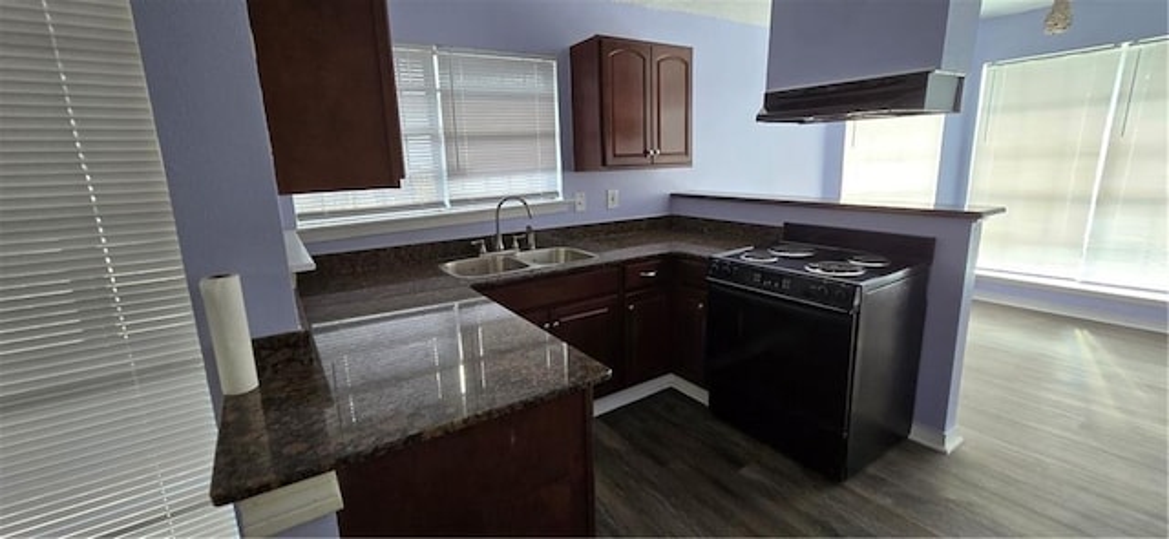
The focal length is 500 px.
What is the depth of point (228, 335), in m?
1.05
